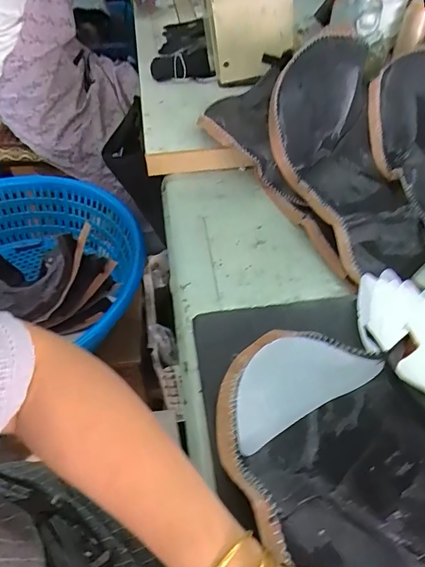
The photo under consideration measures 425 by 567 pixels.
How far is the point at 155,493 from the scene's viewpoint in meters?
0.244

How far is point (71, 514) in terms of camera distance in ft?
1.333

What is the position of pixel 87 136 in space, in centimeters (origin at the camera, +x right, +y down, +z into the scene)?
(-32.6, -38.3, 116.6)

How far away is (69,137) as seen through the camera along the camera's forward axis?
115.4 centimetres

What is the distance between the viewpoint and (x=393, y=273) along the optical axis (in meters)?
0.481

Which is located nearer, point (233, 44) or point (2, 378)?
point (2, 378)

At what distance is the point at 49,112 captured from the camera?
3.702ft

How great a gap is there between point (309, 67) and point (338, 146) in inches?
4.59

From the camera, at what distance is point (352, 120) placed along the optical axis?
66.8 centimetres

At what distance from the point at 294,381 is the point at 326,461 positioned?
79mm

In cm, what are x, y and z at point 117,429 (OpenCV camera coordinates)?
(-5.6, 8.7, 24.9)

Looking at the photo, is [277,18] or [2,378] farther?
[277,18]

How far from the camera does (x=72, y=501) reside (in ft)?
1.350

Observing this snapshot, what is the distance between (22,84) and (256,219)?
32.40 inches

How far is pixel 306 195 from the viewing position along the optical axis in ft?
2.070

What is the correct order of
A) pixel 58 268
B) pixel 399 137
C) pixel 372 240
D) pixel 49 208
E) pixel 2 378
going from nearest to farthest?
1. pixel 2 378
2. pixel 372 240
3. pixel 399 137
4. pixel 58 268
5. pixel 49 208

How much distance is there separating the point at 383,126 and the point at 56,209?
723 mm

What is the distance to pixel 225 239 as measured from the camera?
23.39 inches

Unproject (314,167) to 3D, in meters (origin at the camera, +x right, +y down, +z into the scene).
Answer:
(0.155, -0.174, 0.661)

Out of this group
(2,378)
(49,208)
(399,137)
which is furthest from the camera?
(49,208)

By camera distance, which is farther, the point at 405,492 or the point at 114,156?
the point at 114,156

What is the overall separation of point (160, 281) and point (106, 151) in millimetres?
299

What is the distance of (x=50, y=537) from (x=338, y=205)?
508mm
